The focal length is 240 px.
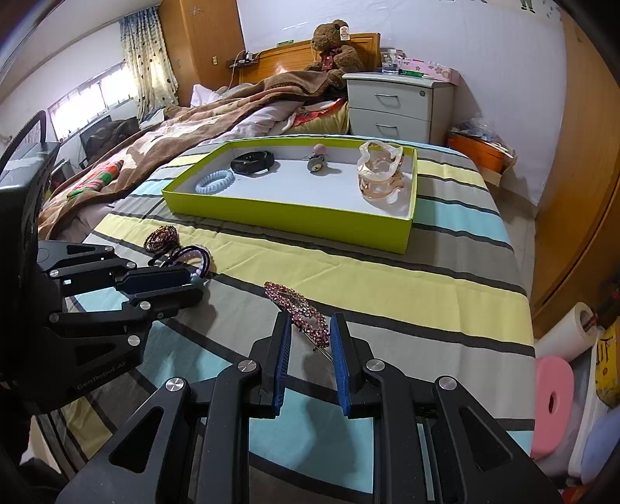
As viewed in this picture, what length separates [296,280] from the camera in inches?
6.65

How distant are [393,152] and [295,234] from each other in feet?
0.46

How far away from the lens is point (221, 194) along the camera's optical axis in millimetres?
268

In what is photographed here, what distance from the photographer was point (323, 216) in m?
0.17

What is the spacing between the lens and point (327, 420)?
10.4cm

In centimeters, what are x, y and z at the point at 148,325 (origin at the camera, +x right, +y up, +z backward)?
(-9.4, -3.8, -11.4)

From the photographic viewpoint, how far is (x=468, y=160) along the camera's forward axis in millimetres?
281

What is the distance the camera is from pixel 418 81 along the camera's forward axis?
0.63m

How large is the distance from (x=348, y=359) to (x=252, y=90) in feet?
4.82

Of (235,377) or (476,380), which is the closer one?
(235,377)

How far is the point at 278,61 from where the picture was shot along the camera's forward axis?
1363 mm

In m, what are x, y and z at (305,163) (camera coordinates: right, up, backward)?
(-0.004, 0.126, -0.295)

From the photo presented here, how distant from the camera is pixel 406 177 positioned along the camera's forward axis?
24.7 centimetres

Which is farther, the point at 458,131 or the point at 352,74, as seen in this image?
the point at 458,131

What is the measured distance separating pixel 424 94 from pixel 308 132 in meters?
0.49

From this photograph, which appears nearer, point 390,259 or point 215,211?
point 390,259

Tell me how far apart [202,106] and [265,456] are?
67.41 inches
